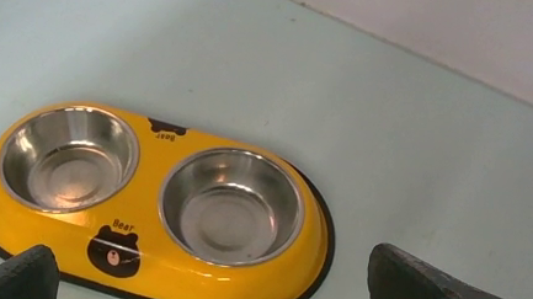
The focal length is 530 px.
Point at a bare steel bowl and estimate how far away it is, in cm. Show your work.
Location: (72, 149)
Edges: (2, 176), (137, 142)
Size in the image = sqrt((137 - 2)**2 + (176 - 142)**2) = 139 px
Actual size ~ 13.8 cm
Depth = focal length * actual size / size in the image = 530 * 13.8 / 139 = 52.6 cm
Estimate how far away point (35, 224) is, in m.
0.489
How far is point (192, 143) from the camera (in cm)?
55.1
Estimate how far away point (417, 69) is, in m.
0.712
